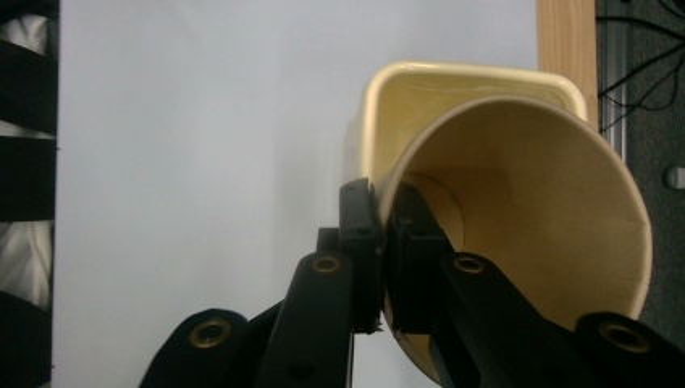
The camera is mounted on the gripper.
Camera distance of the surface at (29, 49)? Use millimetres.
approx. 362mm

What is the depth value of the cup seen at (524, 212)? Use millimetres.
approx. 155mm

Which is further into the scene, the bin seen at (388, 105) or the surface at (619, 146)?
the surface at (619, 146)

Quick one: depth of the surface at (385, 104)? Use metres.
approx. 0.238m

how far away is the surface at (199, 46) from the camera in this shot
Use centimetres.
approx. 35.0cm

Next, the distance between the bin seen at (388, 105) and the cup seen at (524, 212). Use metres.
approx. 0.122m

